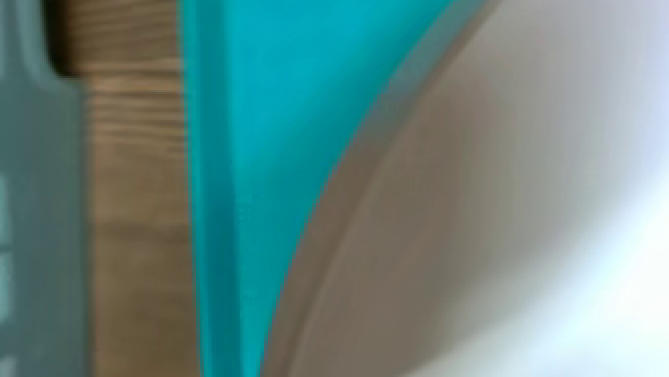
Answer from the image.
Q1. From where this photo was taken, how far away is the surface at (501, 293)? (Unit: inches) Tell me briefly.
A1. The surface at (501, 293) sits 5.0 in from the camera.

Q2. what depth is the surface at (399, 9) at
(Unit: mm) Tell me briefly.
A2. The depth of the surface at (399, 9) is 252 mm.

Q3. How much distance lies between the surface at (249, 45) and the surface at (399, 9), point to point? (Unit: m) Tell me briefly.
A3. The distance separating the surface at (249, 45) and the surface at (399, 9) is roughly 0.061 m.

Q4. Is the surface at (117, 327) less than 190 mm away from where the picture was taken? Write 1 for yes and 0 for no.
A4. 0

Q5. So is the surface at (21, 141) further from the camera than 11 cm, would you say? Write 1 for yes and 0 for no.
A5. 1

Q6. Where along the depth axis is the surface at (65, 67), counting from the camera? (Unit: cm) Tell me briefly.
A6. The surface at (65, 67) appears at a camera distance of 28.6 cm.

